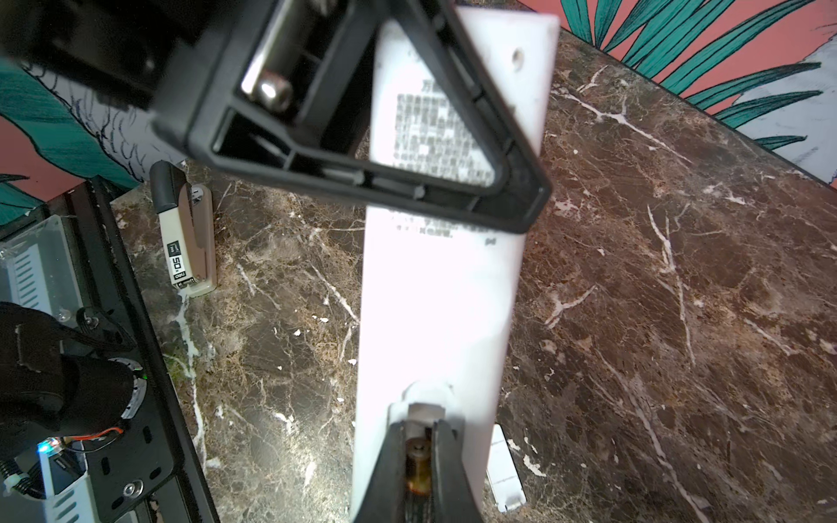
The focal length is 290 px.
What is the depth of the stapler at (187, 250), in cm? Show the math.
Actual size ≈ 15.0 cm
Edge pixels: (178, 168), (192, 297)
Size in pixels = √((192 - 178)² + (297 - 168)²) = 130 px
Distance = focal length · actual size / size in pixels = 290 · 15.0 / 130 = 33.5 cm
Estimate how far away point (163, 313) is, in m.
0.34
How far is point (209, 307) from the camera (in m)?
0.34
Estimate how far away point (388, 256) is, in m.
0.09
